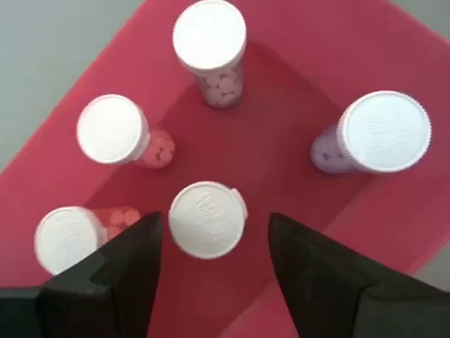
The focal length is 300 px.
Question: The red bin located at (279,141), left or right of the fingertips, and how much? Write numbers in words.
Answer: thirty-nine millimetres right

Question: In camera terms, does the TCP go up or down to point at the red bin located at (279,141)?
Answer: up

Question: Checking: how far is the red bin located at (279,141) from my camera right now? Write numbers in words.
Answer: one hundred sixty-three millimetres

